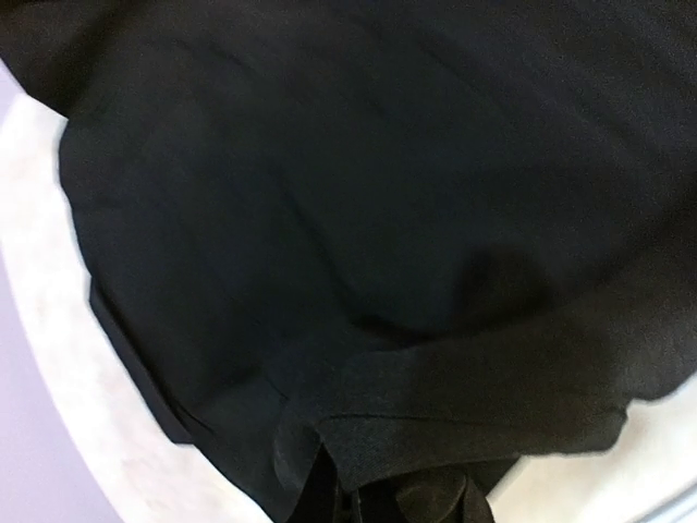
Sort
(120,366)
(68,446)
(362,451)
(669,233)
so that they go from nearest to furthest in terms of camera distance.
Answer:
(362,451), (669,233), (120,366), (68,446)

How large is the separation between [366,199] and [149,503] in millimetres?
358

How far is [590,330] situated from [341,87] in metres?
0.190

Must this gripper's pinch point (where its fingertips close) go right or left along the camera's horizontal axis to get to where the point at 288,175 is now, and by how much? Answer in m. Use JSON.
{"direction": "left", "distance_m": 0.034}

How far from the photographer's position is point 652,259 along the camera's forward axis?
0.150m

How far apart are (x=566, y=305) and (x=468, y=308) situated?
0.172 ft

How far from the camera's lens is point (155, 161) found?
0.241 metres

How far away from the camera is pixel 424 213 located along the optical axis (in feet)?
0.615

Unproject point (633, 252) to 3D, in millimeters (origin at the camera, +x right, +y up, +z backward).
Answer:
(150, 2, -154)

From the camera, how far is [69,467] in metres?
0.316

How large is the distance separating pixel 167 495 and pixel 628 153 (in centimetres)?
43.7

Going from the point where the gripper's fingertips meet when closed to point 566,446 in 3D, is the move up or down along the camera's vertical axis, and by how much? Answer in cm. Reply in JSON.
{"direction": "down", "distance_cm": 4.8}

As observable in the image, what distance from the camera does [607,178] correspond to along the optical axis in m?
0.156

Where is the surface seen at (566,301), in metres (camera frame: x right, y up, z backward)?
(0.112, -0.023, -0.165)

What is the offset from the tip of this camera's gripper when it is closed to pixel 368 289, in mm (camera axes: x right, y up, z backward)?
(12, 35, -106)

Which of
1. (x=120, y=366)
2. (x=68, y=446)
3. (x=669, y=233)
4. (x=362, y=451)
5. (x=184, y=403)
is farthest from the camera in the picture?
(x=68, y=446)

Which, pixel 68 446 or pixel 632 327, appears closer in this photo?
pixel 632 327

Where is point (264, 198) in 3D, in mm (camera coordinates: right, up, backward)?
(-49, 34, -216)

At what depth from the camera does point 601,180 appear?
157 millimetres

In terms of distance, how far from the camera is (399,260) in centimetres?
19.2

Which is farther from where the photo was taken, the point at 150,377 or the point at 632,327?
the point at 150,377

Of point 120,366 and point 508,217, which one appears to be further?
point 120,366

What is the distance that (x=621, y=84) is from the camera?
15.1cm

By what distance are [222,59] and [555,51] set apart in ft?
0.695

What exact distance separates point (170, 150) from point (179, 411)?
0.628 ft

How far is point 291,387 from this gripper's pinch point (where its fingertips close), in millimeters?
127

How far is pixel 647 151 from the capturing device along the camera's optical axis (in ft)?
0.485
